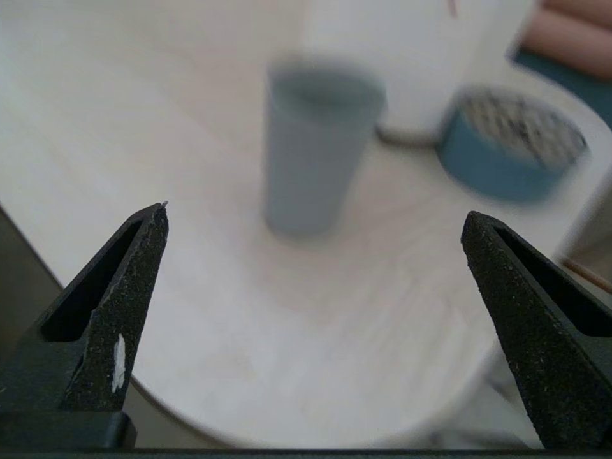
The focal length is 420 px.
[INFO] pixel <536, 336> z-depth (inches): 3.7
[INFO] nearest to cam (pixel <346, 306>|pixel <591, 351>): pixel <591, 351>
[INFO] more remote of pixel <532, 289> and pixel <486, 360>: pixel <486, 360>
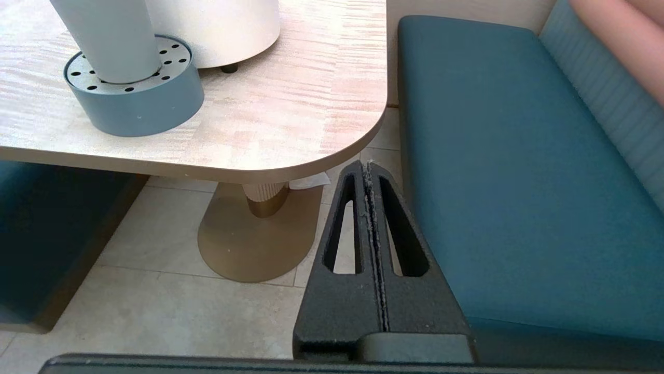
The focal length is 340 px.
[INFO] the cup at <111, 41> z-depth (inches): 11.4
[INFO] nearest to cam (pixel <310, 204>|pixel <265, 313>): pixel <265, 313>
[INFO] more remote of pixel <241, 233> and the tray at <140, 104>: pixel <241, 233>
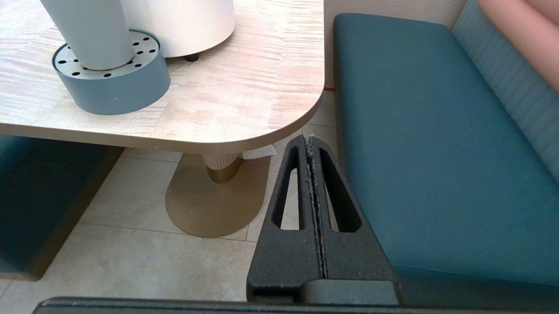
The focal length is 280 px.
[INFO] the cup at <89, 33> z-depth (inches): 11.3
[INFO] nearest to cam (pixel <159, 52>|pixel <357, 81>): pixel <159, 52>
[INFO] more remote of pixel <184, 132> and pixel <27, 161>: pixel <27, 161>
